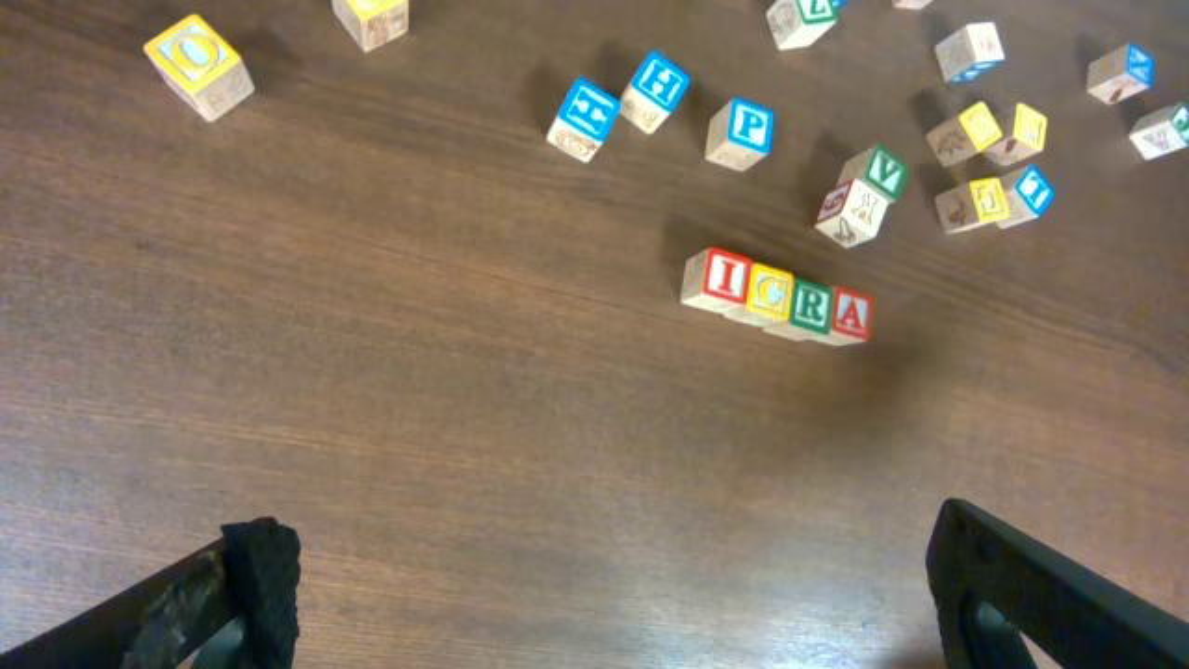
- What width must the gripper clear to close on the cube at (658, 86)? Answer in a sentence.
- The width across the cube at (658, 86) works out to 3.0 cm.
- Find the depth of the block at (199, 65). Answer in a sentence.
- The depth of the block at (199, 65) is 28.7 cm.
